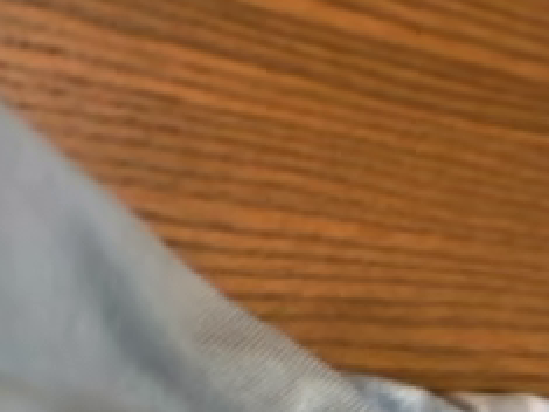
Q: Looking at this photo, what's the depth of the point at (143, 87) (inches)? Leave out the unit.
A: 5.2
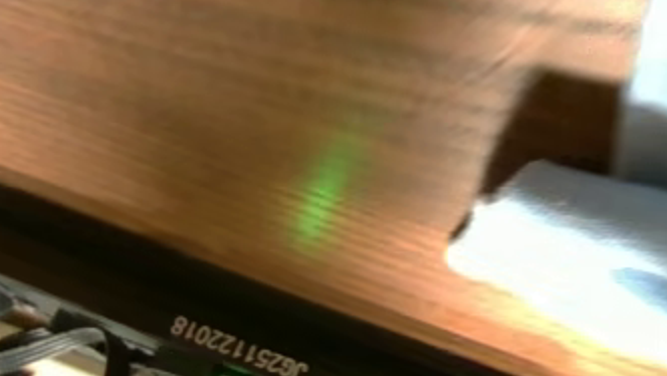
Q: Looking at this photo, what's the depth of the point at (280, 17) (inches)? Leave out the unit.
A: 3.8
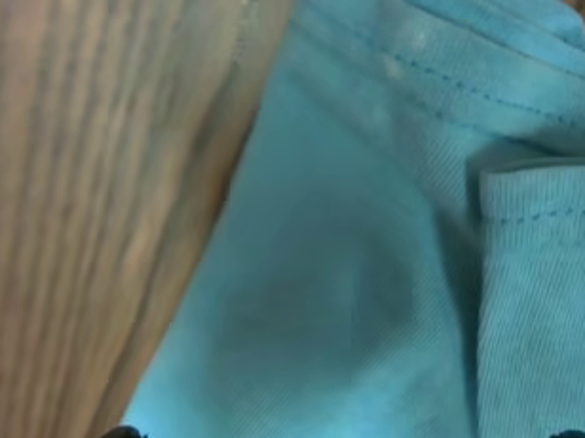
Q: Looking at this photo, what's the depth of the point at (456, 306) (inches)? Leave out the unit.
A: 5.0
